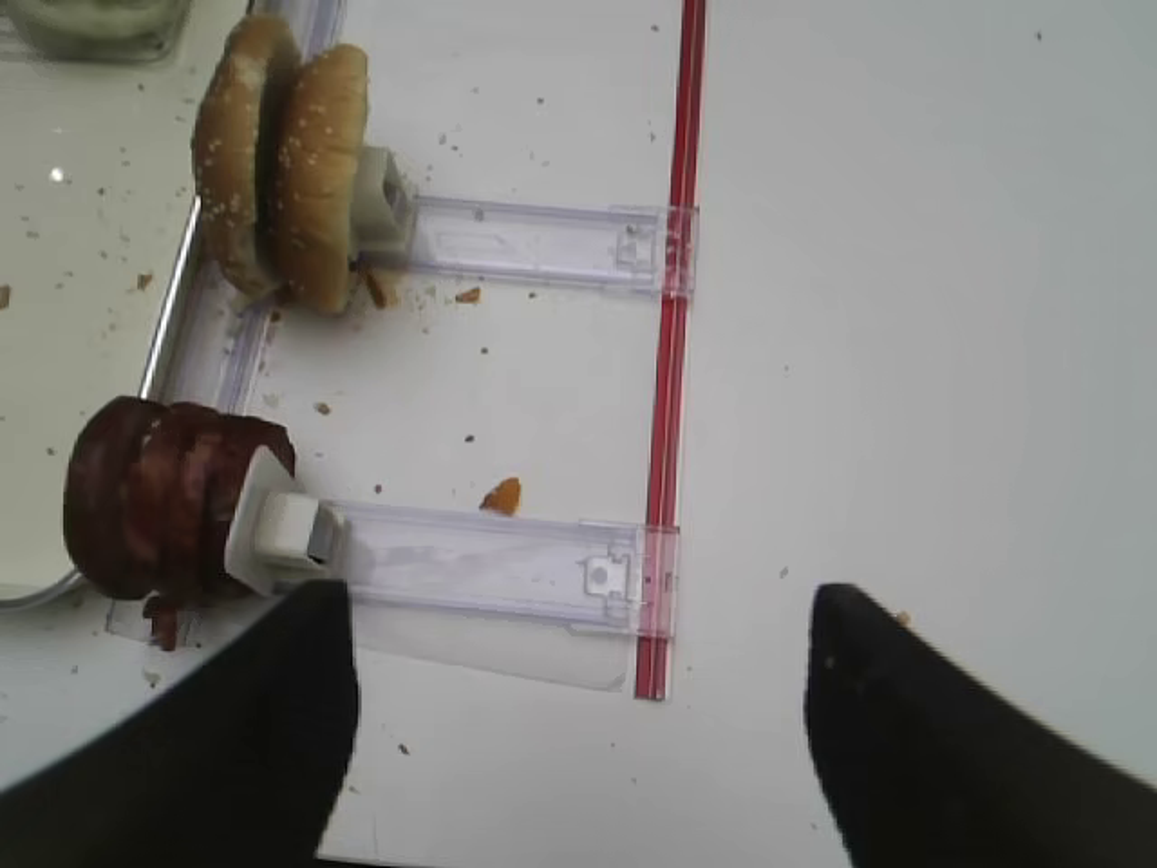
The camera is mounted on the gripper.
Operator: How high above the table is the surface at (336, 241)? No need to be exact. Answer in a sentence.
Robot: It's 0.06 metres up.
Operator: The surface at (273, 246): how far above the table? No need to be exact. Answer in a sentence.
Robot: Its height is 0.05 metres.
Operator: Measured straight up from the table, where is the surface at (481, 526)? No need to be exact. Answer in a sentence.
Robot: Its height is 0.00 metres.
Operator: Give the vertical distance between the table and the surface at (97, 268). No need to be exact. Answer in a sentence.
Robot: Its height is 0.00 metres.
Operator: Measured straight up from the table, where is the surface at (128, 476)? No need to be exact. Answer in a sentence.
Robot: Its height is 0.06 metres.
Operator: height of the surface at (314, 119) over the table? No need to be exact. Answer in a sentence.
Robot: It's 0.08 metres up.
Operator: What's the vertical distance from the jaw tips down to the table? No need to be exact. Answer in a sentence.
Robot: I'd estimate 0.19 metres.
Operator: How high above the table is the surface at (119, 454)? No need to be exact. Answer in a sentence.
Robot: It's 0.06 metres up.
